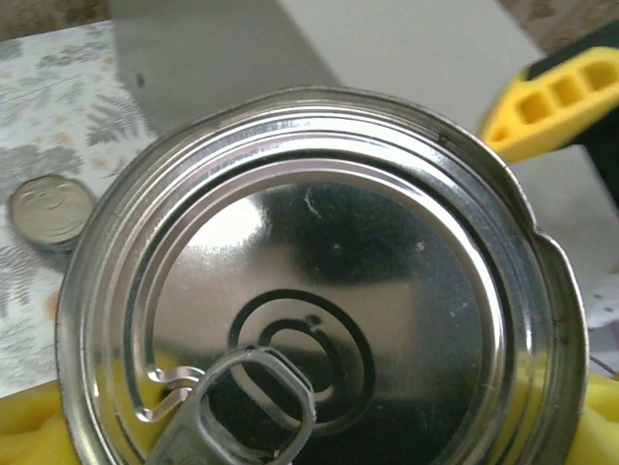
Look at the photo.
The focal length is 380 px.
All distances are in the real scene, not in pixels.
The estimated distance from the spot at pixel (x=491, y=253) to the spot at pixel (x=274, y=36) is 237 millimetres.
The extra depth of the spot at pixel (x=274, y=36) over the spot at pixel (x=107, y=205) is 188 millimetres.
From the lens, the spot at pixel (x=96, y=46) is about 585 millimetres away.
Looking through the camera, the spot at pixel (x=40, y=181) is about 380 millimetres away.
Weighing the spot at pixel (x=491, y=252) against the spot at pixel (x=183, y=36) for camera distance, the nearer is the spot at pixel (x=491, y=252).
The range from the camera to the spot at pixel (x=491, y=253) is 65 millimetres.
